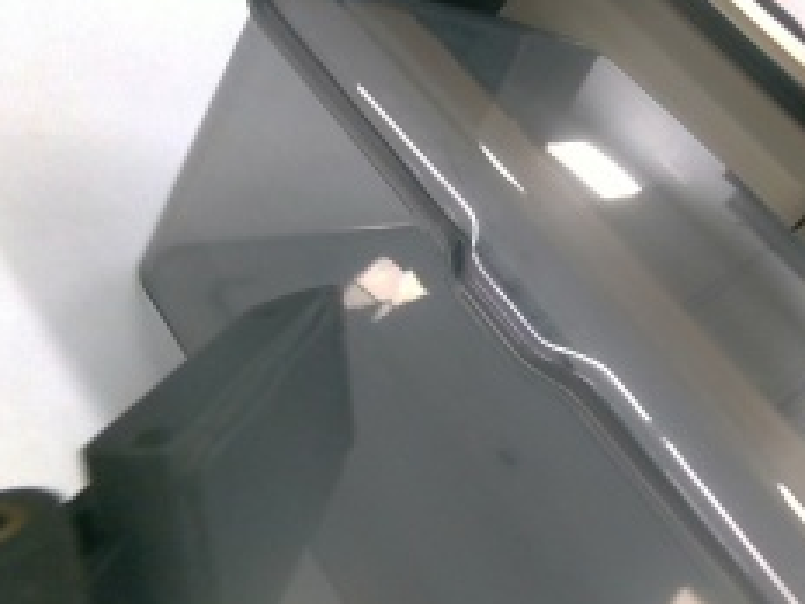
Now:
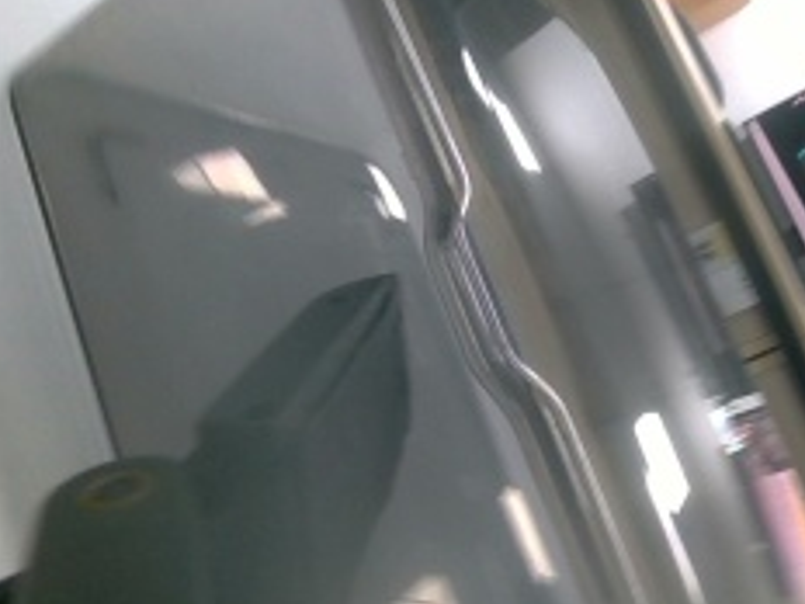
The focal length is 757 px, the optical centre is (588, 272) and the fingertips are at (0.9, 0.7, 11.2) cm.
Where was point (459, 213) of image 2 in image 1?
[470, 243]
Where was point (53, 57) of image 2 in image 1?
[159, 239]
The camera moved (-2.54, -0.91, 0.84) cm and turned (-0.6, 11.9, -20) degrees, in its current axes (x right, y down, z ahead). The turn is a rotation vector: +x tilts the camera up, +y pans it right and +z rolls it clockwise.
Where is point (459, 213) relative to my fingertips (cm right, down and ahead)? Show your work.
Match in image 1: (470, 243)
Lens distortion: small
With the camera's turn undone = (470, 243) rotated by (0.6, -11.9, 20) degrees = (324, 164)
Parallax in x = 324 - 459 = -135 px
Pixels from centre = 324 - 588 = -264 px
Depth = (focal length * move right - pixels from centre * move ahead) / parallax = (757 * (-2.54) - (-264) * 0.84) / (-135) = (-1922.78 - (-221.76)) / (-135) = -1701.02 / (-135) = 12.6 cm
Right of the camera = (x - centre x) * depth / focal length = (459 - 588) * 12.6 / 757 = -2.1 cm
Down from the camera = (y - centre y) * depth / focal length = (213 - 272) * 12.6 / 757 = -1.0 cm
From the fingertips = (right, down, depth) - fingertips = (-2.1, -1.0, 12.6) - (0.9, 0.7, 11.2) = (-3.0, -1.7, 1.4) cm
Between the fingers? no
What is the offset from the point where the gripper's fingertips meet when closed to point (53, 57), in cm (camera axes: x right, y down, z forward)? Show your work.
Match in image 1: (159, 239)
Lens distortion: small
With the camera's turn undone = (159, 239) rotated by (0.6, -11.9, 20) degrees = (-30, 28)
Parallax in x = -30 - 53 = -83 px
Pixels from centre = -30 - 588 = -618 px
Depth = (focal length * move right - pixels from centre * move ahead) / parallax = (757 * (-2.54) - (-618) * 0.84) / (-83) = (-1922.78 - (-519.12)) / (-83) = -1403.66 / (-83) = 16.9 cm
Right of the camera ~ -12.1 cm
Down from the camera ~ -4.9 cm
From the fingertips = (right, down, depth) - fingertips = (-12.1, -4.9, 16.9) - (0.9, 0.7, 11.2) = (-13.0, -5.6, 5.7) cm
Between the fingers? no
